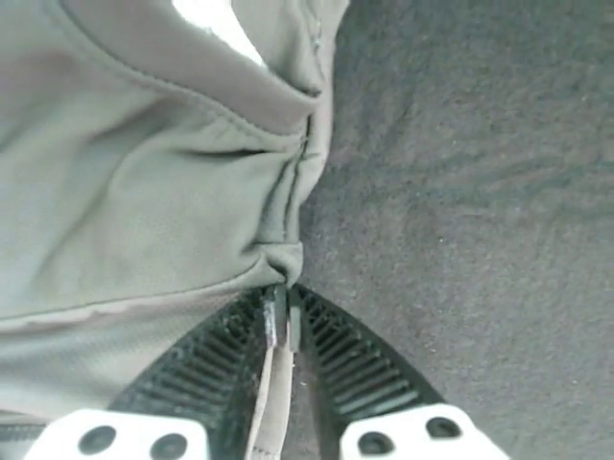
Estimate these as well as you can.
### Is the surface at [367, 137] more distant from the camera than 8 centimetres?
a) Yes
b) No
a

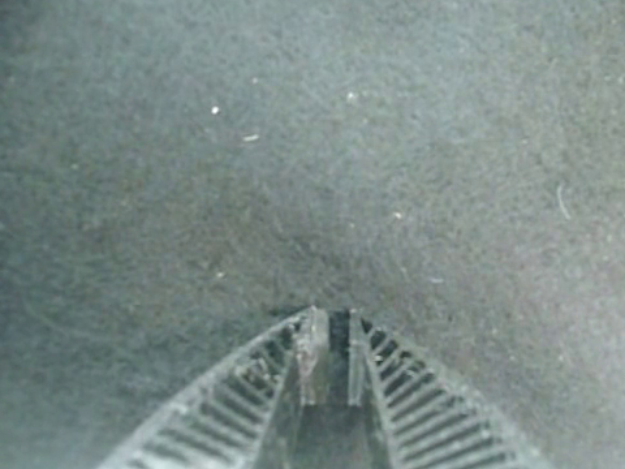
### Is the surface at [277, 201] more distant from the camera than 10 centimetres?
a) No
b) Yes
b

